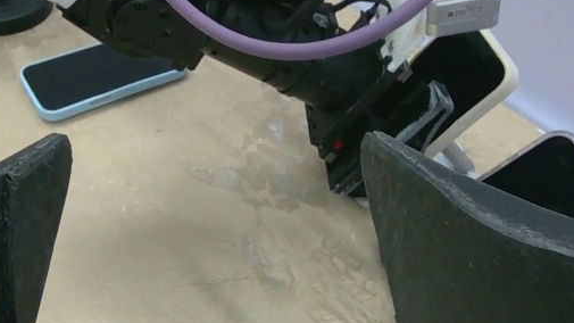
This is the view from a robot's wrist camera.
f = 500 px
### How far should you strafe to line up with the light-blue phone at pixel (75, 82)?
Left: 0.133 m

### In the approach direction, what's the distance between the fingertips and the light-blue phone at pixel (75, 82)?
~0.212 m

